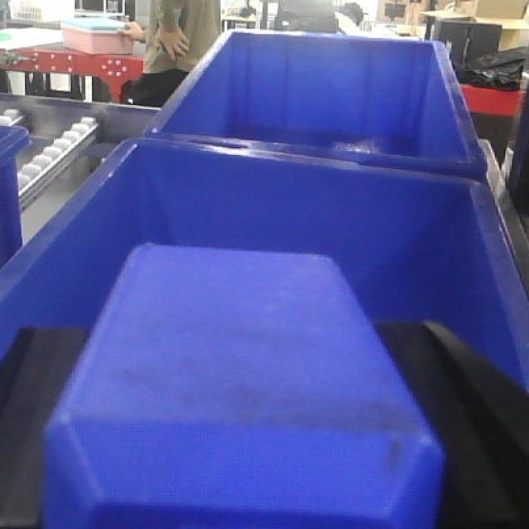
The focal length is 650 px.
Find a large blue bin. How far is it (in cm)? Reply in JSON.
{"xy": [355, 99], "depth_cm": 106.3}
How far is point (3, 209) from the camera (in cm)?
66.3
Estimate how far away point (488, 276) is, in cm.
46.9
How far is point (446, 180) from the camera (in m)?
0.60
